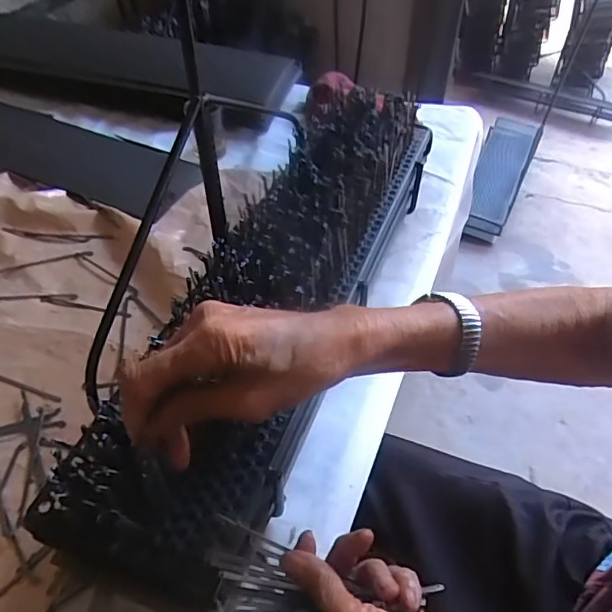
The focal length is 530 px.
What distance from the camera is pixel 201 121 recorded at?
18.17 inches

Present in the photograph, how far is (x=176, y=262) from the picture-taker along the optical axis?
24.97 inches

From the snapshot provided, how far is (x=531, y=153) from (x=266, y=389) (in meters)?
1.973

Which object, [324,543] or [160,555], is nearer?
[160,555]

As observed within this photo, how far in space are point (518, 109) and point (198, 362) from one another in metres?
2.106

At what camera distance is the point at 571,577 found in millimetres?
420

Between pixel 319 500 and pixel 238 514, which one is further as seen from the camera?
pixel 319 500

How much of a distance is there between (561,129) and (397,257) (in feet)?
5.621

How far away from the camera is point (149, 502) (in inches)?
14.15

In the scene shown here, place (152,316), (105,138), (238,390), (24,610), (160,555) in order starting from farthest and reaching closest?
(105,138), (152,316), (24,610), (160,555), (238,390)

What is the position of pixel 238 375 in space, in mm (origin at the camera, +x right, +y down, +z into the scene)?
(-36, 37, 284)

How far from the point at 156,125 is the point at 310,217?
54.1 cm

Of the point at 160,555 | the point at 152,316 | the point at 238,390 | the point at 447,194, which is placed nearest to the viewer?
the point at 238,390

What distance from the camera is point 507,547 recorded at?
0.446m

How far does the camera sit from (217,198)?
1.698ft

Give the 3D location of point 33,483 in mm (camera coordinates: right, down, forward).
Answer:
(-238, 155, 466)

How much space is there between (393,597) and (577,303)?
237 millimetres

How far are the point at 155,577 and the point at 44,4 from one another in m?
1.441

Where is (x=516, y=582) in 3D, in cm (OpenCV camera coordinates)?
(17.2, 22.6, 42.4)

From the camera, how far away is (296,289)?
441 millimetres

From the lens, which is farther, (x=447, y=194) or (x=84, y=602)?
(x=447, y=194)

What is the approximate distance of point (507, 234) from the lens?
164.3cm

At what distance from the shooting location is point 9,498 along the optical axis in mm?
458
